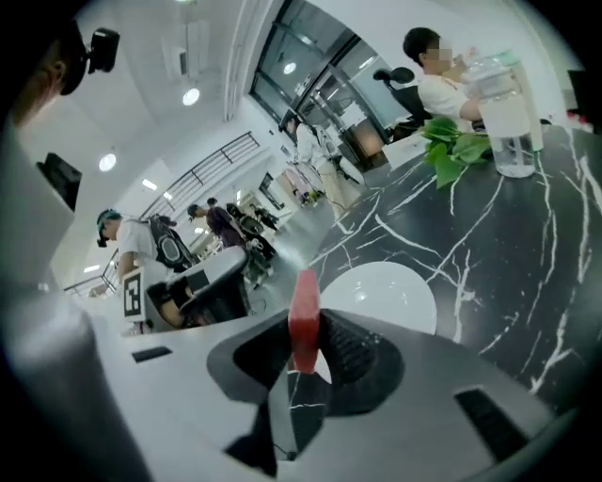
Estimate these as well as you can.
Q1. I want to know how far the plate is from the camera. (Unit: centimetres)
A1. 14.4 centimetres

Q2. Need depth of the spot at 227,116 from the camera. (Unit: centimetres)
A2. 389.0 centimetres

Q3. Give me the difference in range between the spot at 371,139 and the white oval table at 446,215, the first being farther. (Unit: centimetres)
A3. not in the image

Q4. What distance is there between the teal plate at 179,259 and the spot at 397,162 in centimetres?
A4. not in frame

